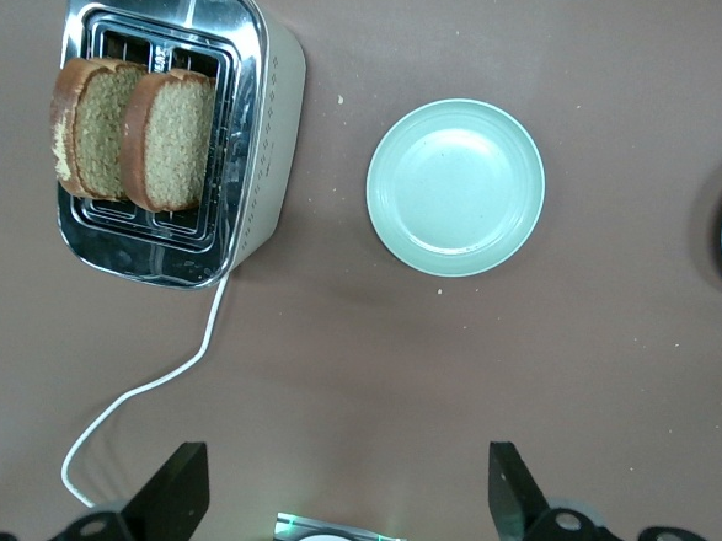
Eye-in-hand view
Along the gripper's pointing direction, the toaster seen at [164, 21] lies ahead of the fingertips by 20.0 cm.
Along the gripper's pointing direction, the bread slice seen at [94, 89] lies ahead of the fingertips by 18.2 cm.
Along the gripper's pointing direction, the mint-green plate seen at [456, 183] lies ahead of the fingertips by 39.6 cm.
Aligning the TCP with the toaster seen at [164, 21] requires a shift to the left.
To center the mint-green plate seen at [456, 183] on the tool axis, the gripper moves 9.7 cm to the right and 13.0 cm up.
